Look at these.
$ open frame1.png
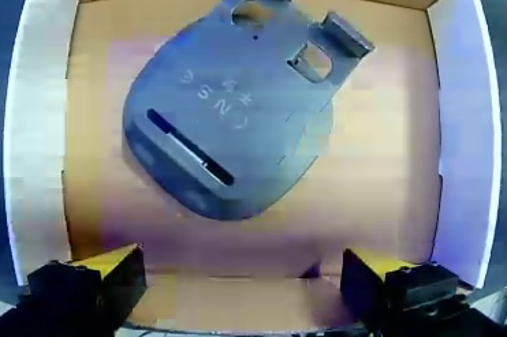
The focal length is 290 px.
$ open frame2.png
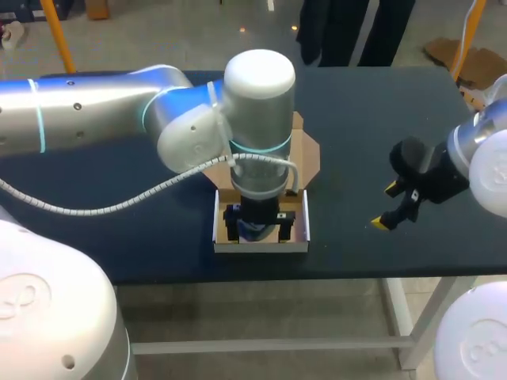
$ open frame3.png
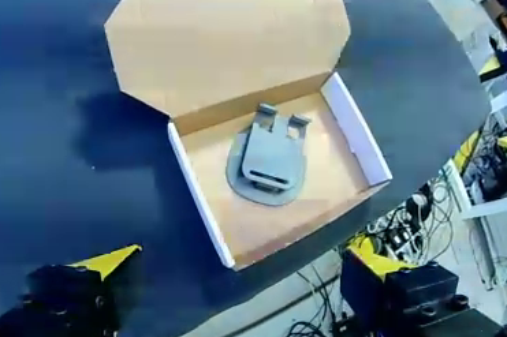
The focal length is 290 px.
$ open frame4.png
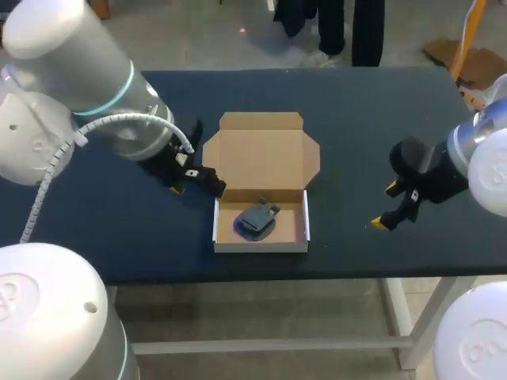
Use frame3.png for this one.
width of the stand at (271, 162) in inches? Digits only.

3.0

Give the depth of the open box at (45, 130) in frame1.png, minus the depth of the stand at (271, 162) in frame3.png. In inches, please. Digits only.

-6.7

